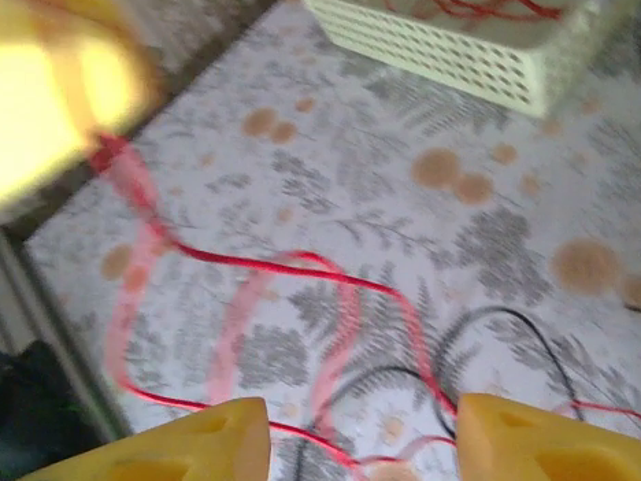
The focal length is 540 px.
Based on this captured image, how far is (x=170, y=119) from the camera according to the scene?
0.642m

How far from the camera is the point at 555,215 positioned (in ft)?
1.235

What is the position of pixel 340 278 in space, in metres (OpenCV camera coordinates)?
(0.016, 0.030, 0.426)

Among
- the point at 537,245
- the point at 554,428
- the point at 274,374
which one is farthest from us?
the point at 274,374

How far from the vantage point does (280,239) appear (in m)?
0.476

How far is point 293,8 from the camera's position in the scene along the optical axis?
0.654 meters

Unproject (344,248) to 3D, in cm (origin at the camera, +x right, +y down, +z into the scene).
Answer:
(2.0, 0.6, 44.1)

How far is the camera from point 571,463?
0.070 m

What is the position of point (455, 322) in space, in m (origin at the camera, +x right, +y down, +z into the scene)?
(0.094, 0.057, 0.370)

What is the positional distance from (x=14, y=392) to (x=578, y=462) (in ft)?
1.434

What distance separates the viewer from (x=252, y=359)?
425 millimetres

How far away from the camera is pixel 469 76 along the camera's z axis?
437 mm

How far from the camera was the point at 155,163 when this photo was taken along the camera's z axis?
0.608 m

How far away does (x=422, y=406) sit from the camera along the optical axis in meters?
0.352

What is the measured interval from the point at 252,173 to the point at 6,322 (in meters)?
0.302

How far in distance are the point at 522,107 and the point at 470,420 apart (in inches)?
15.44

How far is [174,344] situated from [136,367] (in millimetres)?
40

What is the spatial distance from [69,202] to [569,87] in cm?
55.0

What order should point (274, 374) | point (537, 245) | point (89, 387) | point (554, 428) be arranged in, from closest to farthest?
point (554, 428) < point (537, 245) < point (274, 374) < point (89, 387)

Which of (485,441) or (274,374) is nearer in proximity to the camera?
(485,441)

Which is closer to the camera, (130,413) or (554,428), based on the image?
(554,428)

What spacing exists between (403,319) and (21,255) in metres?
0.466

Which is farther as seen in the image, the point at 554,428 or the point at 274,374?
the point at 274,374
